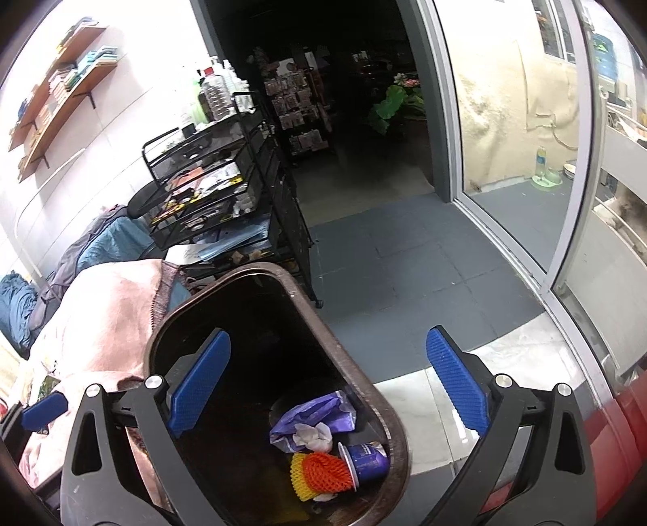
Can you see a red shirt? no
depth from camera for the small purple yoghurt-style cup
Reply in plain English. The small purple yoghurt-style cup is at a depth of 27.7 centimetres.
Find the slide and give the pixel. I can't tell, because I don't see any slide.
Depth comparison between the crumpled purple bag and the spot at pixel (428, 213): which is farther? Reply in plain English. Of the two, the crumpled purple bag and the spot at pixel (428, 213), the farther is the spot at pixel (428, 213).
